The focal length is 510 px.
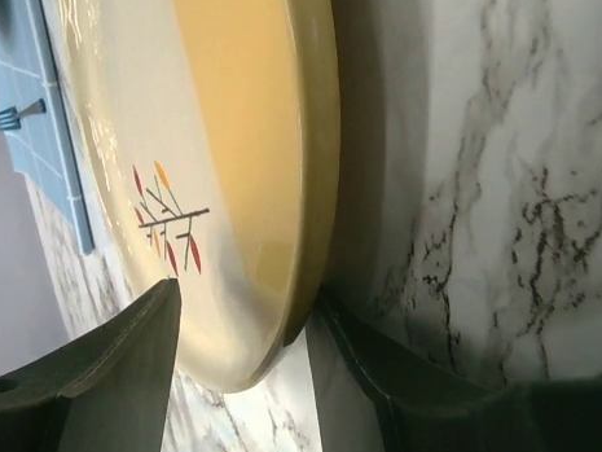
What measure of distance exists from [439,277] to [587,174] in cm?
3.9

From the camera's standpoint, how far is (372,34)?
107 millimetres

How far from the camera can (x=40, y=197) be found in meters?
0.548

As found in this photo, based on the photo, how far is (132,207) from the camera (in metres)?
0.250

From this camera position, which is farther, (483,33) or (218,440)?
(218,440)

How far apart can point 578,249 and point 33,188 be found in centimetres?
61.2

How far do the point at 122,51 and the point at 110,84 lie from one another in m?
0.027

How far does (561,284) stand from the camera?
90mm

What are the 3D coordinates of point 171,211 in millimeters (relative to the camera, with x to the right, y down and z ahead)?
(-54, -6, 209)

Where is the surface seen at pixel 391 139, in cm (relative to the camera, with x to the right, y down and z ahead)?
(1.9, -1.9, 11.2)

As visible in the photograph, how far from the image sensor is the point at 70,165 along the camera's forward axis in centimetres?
35.5

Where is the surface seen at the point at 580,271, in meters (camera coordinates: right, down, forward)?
(0.046, 0.008, 0.087)

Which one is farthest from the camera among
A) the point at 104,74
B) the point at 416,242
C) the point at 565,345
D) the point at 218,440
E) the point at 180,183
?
the point at 218,440

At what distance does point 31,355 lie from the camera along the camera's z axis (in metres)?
0.720

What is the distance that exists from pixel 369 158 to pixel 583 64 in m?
0.049

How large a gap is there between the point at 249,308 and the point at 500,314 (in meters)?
0.089

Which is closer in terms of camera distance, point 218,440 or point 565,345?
point 565,345

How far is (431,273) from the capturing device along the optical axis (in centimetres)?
11.4

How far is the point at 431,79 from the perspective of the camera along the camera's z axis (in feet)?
0.325

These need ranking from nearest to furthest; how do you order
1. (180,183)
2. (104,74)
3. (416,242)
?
(416,242) < (180,183) < (104,74)

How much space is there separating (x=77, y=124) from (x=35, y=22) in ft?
0.226

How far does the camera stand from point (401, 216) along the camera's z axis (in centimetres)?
11.6

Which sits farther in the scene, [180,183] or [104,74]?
[104,74]
